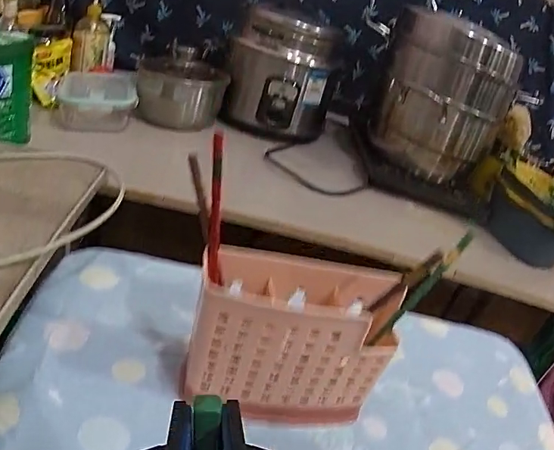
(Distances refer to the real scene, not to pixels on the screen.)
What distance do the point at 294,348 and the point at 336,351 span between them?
0.125 ft

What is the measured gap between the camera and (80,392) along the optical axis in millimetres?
385

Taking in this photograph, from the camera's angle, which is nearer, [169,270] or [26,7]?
[169,270]

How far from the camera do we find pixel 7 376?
36.9 cm

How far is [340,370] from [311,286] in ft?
0.267

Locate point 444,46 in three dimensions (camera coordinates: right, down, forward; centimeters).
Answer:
(31.3, -33.1, 77.4)

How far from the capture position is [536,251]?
2.758 feet

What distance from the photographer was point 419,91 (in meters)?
0.821

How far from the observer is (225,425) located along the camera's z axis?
100 mm

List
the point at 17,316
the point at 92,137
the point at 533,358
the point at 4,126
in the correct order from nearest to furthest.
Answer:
1. the point at 17,316
2. the point at 4,126
3. the point at 92,137
4. the point at 533,358

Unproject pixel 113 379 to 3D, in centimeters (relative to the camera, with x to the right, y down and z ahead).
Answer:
(-15.6, 14.7, 41.2)

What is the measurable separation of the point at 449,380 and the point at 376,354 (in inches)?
8.41

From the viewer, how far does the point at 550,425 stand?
0.518 metres

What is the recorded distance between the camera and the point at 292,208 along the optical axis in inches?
28.84

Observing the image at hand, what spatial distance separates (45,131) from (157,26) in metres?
0.524

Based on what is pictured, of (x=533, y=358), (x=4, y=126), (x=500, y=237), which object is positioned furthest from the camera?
(x=533, y=358)

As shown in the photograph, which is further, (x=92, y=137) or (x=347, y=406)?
(x=92, y=137)

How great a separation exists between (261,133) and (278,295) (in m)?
0.585

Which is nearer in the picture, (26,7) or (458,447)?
(458,447)

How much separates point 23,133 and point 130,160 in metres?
0.189

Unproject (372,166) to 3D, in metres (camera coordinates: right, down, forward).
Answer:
(0.189, -0.118, 0.902)

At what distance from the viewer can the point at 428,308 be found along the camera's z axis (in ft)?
2.992

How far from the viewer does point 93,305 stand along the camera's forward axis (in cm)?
48.8
